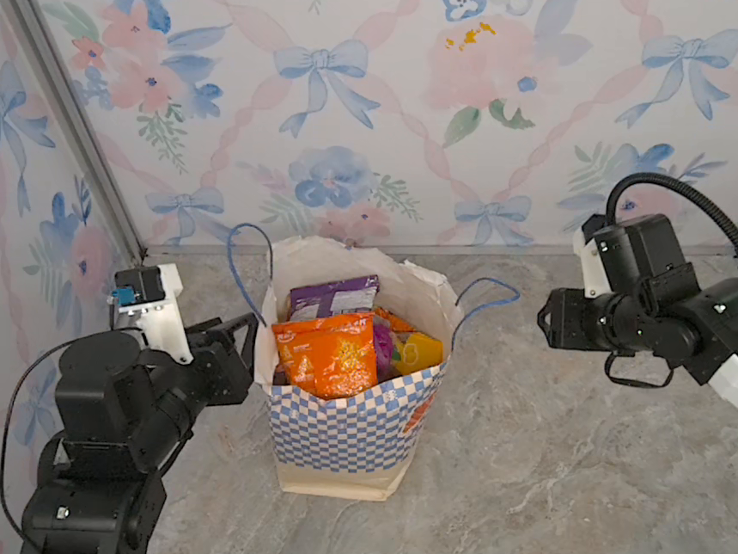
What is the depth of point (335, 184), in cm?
115.8
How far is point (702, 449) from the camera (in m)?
0.97
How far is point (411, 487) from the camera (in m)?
0.93
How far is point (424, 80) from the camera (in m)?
1.00
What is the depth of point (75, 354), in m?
0.48
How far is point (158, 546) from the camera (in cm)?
87.3
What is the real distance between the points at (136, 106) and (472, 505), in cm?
81.7
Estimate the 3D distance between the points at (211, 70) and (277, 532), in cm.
69.8
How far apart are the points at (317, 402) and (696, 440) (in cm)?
61.0
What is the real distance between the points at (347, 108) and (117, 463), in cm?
72.7
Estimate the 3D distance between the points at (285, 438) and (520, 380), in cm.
42.5
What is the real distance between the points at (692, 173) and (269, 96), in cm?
74.1
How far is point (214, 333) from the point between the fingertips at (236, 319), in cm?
8.5
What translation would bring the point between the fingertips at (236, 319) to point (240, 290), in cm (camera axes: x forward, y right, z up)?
8.2, -1.7, 3.4
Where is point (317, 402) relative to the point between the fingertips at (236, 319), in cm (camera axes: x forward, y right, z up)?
5.0, 7.8, -9.3
